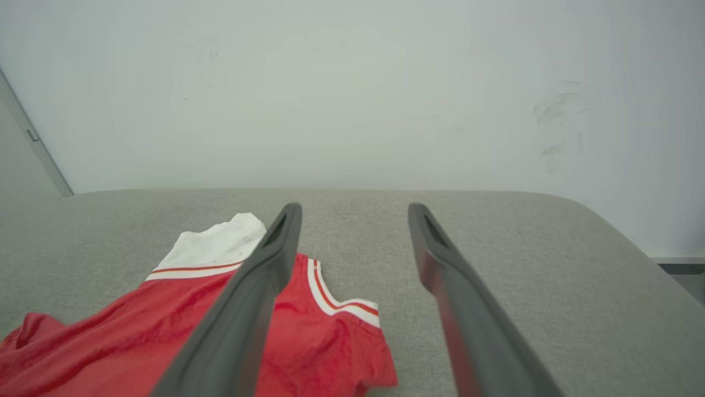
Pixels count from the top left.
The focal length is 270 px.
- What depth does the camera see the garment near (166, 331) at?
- About 0.244 m
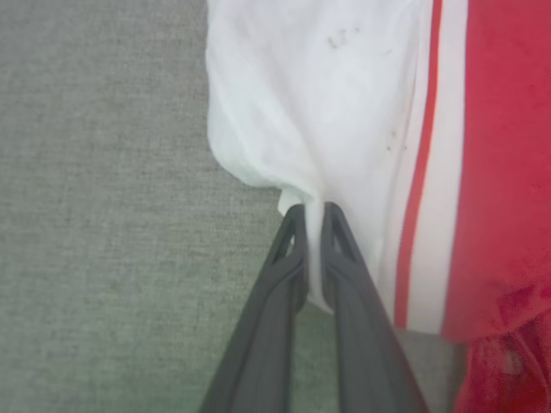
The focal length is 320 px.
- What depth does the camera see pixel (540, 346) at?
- About 0.087 m
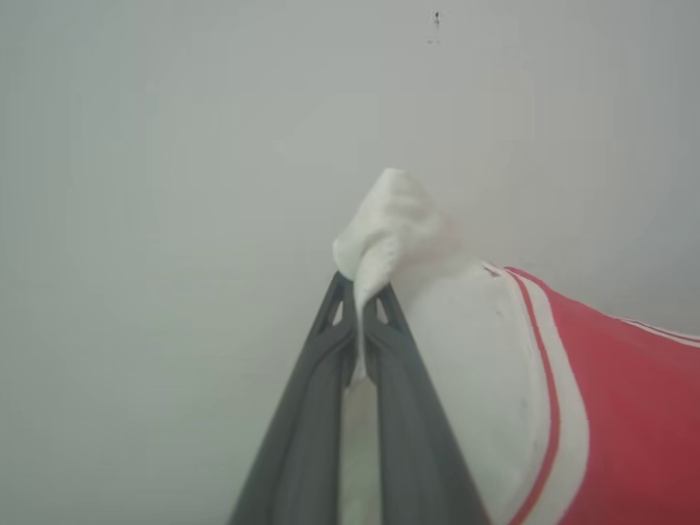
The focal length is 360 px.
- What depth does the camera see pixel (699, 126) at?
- About 0.317 m
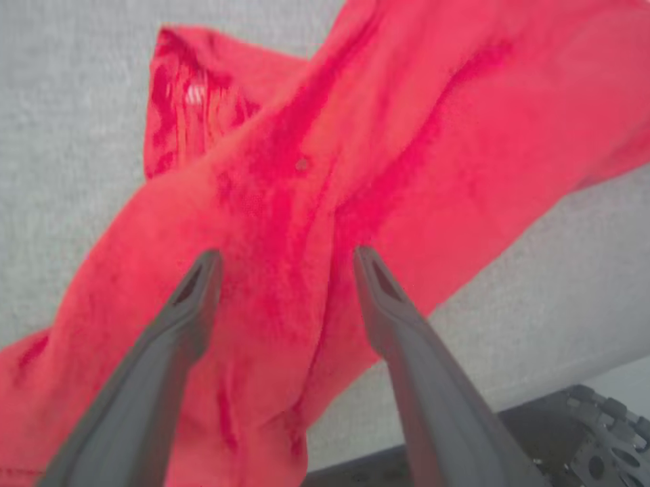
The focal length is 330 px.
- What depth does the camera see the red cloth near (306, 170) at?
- About 0.145 m
